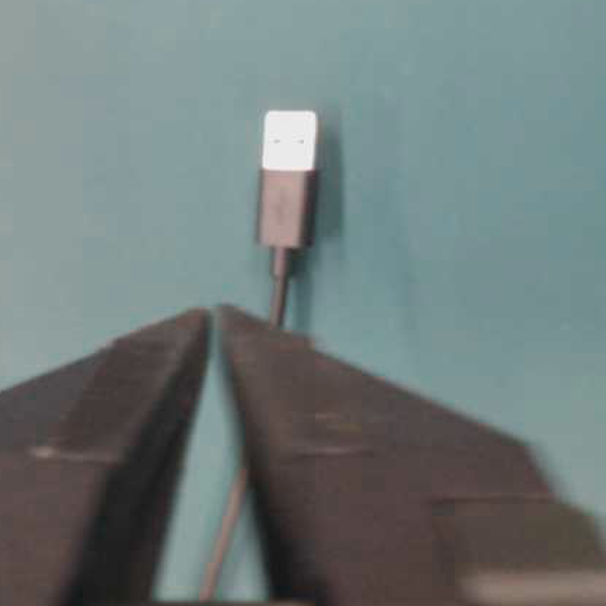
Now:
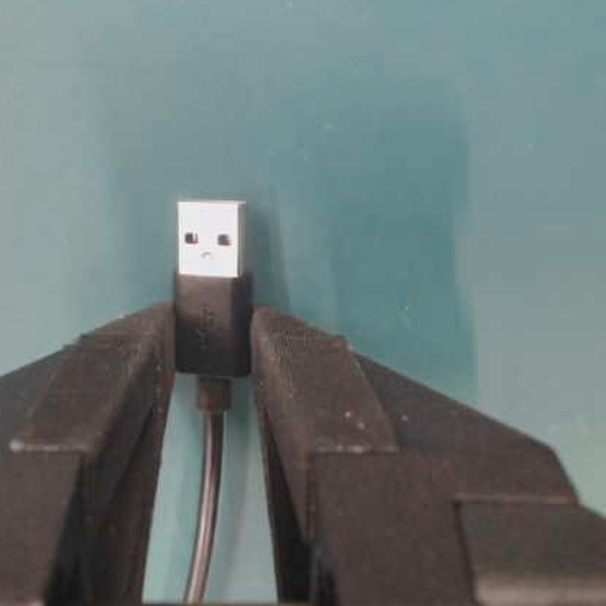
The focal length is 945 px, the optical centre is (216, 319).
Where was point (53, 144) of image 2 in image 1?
[184, 73]
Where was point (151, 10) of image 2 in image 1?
out of view
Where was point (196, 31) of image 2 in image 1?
[300, 1]
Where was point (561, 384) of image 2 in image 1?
[549, 278]
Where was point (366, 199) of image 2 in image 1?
[413, 129]
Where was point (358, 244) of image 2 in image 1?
[403, 163]
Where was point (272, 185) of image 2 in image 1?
[344, 114]
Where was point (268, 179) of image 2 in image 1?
[341, 110]
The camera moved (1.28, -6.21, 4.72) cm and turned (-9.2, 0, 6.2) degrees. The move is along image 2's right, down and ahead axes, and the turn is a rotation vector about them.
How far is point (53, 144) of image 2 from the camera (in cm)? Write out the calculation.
In image 1: (184, 73)
Lens distortion: small
Corrected for the turn = (184, 73) rotated by (9.2, 0, -6.2) degrees = (146, -92)
Shift in y = -92 - 144 = -236 px
Pixels from centre = -92 - 319 = -411 px
Depth = (focal length * move down - pixels from centre * move ahead) / shift = (945 * (-6.21) - (-411) * 4.72) / (-236) = (-5868.45 - (-1939.92)) / (-236) = -3928.53 / (-236) = 16.6 cm
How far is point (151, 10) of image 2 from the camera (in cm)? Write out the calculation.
In image 1: out of view, so can't triangulate
Depth by eye ~ 16.0 cm
